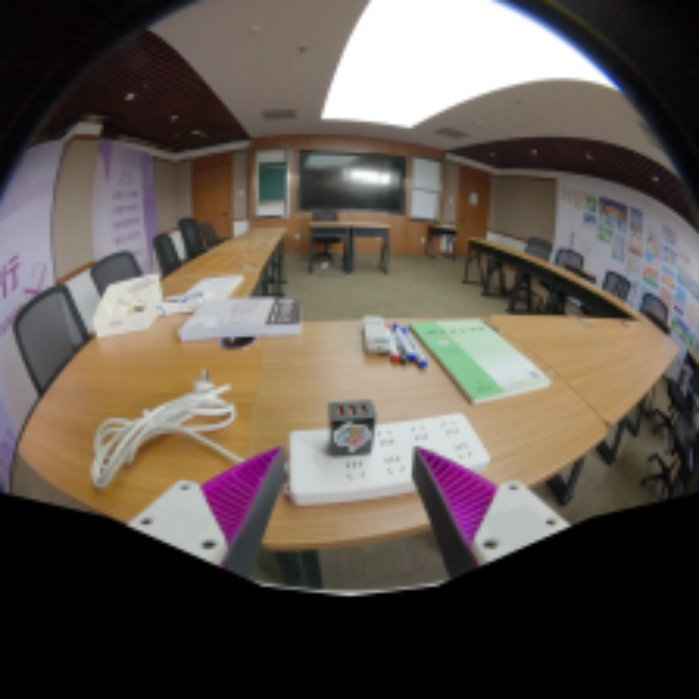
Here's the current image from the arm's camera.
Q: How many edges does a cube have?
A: A cube has 12 edges.
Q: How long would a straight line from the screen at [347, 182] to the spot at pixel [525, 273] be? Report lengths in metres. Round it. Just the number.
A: 3.9
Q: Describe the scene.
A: A meeting room has wooden tables and dark chairs arranged around an open carpeted floor. The nearest table holds a power strip with a small charger on it, a bundled white cable, markers and a green-and-white book. A gripper with two fingers reaches in from the bottom of the view.
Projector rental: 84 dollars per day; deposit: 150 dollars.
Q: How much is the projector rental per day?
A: 84 dollars
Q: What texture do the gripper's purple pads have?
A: Ridged, with parallel lines
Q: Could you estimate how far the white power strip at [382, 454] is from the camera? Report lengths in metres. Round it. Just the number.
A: 0.3
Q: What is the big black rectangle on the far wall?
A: A large display screen
